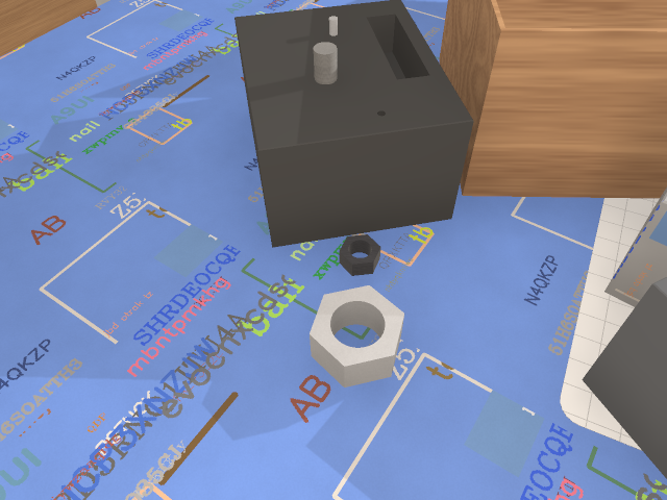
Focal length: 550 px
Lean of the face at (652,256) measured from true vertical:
0°
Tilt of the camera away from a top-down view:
40°
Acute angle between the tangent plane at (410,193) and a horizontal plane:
90°
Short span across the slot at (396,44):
0.7 inches
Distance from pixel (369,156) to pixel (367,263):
2.1 inches
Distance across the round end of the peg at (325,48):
0.5 inches
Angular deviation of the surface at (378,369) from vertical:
0°
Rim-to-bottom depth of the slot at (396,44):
1.0 inches
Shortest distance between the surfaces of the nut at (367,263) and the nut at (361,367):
0.8 inches
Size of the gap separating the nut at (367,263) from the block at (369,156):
0.4 inches
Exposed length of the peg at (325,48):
0.7 inches
